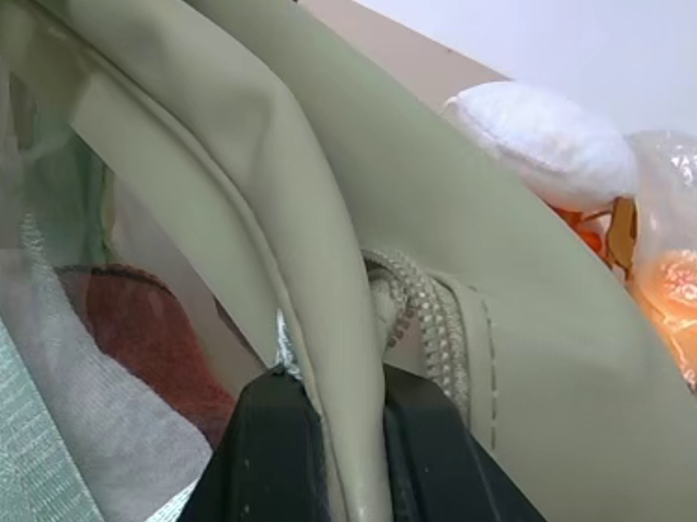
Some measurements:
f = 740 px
Checking point column 629, row 212 against point column 413, row 418, the one with less depth is point column 413, row 418.
Measured from the camera, point column 277, row 411 is 7.5 centimetres away.
Going straight from point column 413, row 418 to point column 629, row 212 covers 32.6 centimetres.
In the real scene, point column 471, row 246 and point column 277, row 411 are separated by 5.3 centimetres, point to point.
The depth of point column 471, row 246 is 11.7 centimetres.
Along the camera's viewing axis, point column 394, row 26 is 79.0 centimetres out.
Between point column 95, row 210 and point column 461, row 303, the object deeper in the scene is point column 95, row 210.
